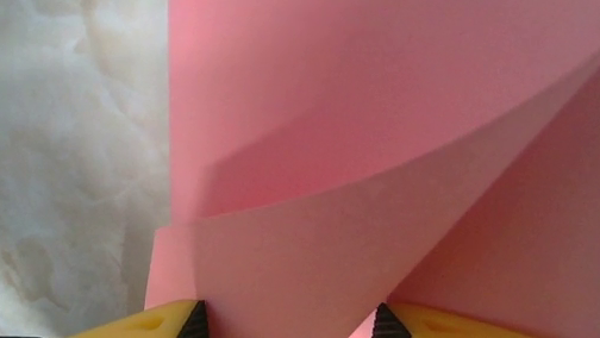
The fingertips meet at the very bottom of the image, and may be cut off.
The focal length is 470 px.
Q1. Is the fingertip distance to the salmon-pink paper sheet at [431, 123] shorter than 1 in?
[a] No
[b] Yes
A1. a

